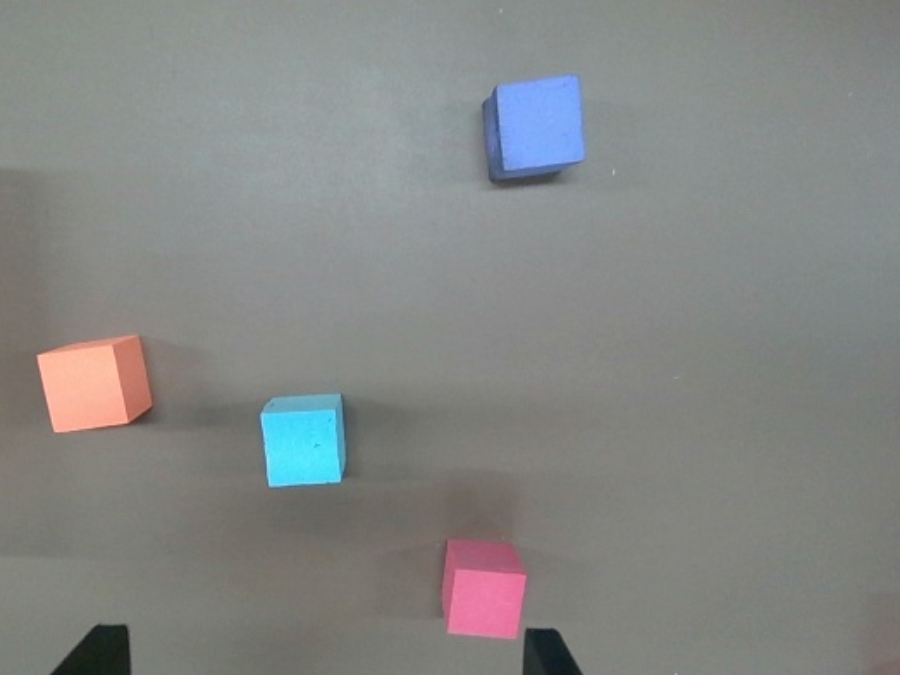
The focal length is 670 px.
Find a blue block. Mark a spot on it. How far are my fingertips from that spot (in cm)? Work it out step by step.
Where the fingertips would meet: at (330, 643), depth ~ 16.4 cm
Blue block: at (303, 426), depth ~ 51.3 cm
Ahead = object depth - fingertip depth = 51.3 - 16.4 = 34.9 cm
Right of the fingertips ~ -4.2 cm
Down from the fingertips ~ -3.6 cm
Straight-line distance = sqrt(ahead**2 + right**2 + down**2) = sqrt(34.9**2 + (-4.2)**2 + (-3.6)**2) = 35.3 cm
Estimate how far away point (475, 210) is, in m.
0.539
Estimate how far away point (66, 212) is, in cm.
54.0
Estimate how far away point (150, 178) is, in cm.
53.4
